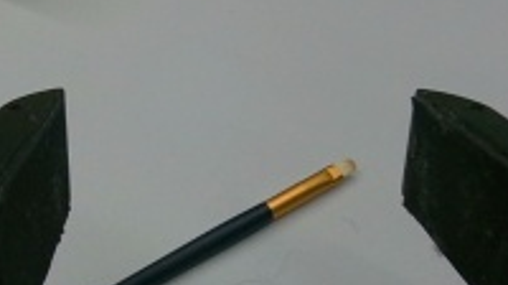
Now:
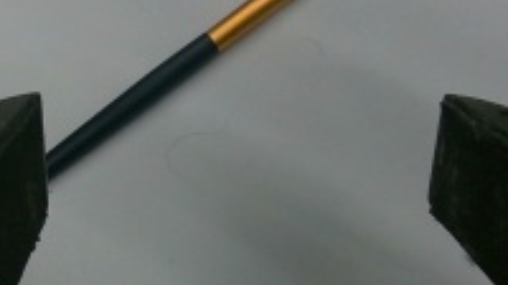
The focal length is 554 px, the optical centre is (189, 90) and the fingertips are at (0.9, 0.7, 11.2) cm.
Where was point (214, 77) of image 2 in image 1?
[268, 239]
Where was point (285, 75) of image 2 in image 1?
[327, 243]
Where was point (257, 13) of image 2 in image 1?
[305, 193]
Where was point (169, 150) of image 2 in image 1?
out of view
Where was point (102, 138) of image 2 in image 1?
[170, 275]
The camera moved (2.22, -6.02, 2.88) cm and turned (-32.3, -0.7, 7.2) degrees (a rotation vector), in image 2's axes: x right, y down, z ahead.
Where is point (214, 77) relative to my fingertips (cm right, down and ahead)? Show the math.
Match in image 1: (268, 239)
Lens distortion: small
Without the rotation = (268, 239) rotated by (32.3, 0.7, -7.2) degrees = (274, -93)
Shift in y = -93 - 77 = -170 px
Pixels from centre = -93 - 90 = -183 px
Depth = (focal length · move down - pixels from centre · move ahead) / shift = (554 · (-6.02) - (-183) · 2.88) / (-170) = (-3335.08 - (-527.04)) / (-170) = -2808.04 / (-170) = 16.5 cm
Right of the camera = (x - centre x) · depth / focal length = (214 - 189) · 16.5 / 554 = 0.7 cm
Down from the camera = (y - centre y) · depth / focal length = (77 - 90) · 16.5 / 554 = -0.4 cm
From the fingertips = (right, down, depth) - fingertips = (0.7, -0.4, 16.5) - (0.9, 0.7, 11.2) = (-0.2, -1.1, 5.3) cm
Between the fingers? no
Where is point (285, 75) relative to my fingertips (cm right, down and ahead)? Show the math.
Match in image 1: (327, 243)
Lens distortion: small
Without the rotation = (327, 243) rotated by (32.3, 0.7, -7.2) degrees = (335, -97)
Shift in y = -97 - 75 = -172 px
Pixels from centre = -97 - 90 = -187 px
Depth = (focal length · move down - pixels from centre · move ahead) / shift = (554 · (-6.02) - (-187) · 2.88) / (-172) = (-3335.08 - (-538.56)) / (-172) = -2796.52 / (-172) = 16.3 cm
Right of the camera = (x - centre x) · depth / focal length = (285 - 189) · 16.3 / 554 = 2.8 cm
Down from the camera = (y - centre y) · depth / focal length = (75 - 90) · 16.3 / 554 = -0.4 cm
From the fingertips = (right, down, depth) - fingertips = (2.8, -0.4, 16.3) - (0.9, 0.7, 11.2) = (1.9, -1.1, 5.1) cm
Between the fingers? no
